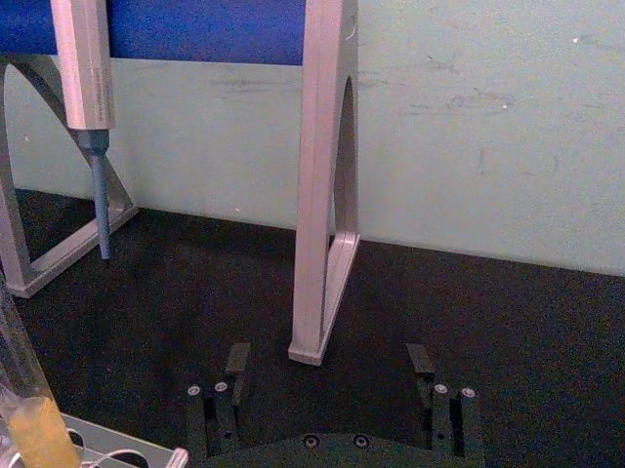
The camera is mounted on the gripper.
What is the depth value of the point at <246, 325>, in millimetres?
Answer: 325 mm
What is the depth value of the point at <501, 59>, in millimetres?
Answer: 307 mm
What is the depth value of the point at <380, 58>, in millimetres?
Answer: 329 mm
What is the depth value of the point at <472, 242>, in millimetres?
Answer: 399 mm
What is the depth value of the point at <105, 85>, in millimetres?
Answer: 252 mm
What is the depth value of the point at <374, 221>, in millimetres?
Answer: 417 mm
